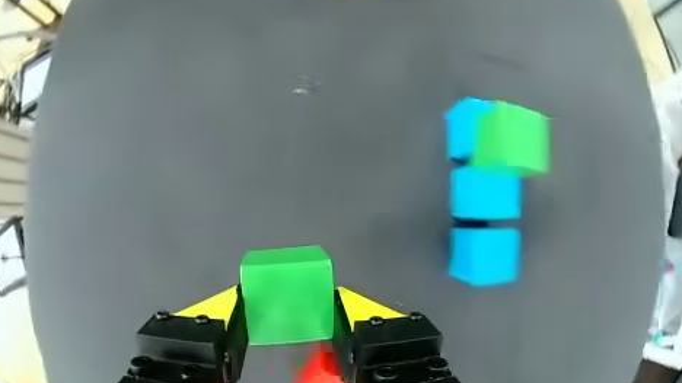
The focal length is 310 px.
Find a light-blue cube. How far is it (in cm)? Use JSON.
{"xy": [484, 254], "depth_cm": 13.8}
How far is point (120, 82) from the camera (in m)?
0.18
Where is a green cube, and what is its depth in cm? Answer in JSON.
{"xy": [286, 283], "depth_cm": 9.8}
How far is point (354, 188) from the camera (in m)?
0.17
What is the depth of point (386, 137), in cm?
17.6
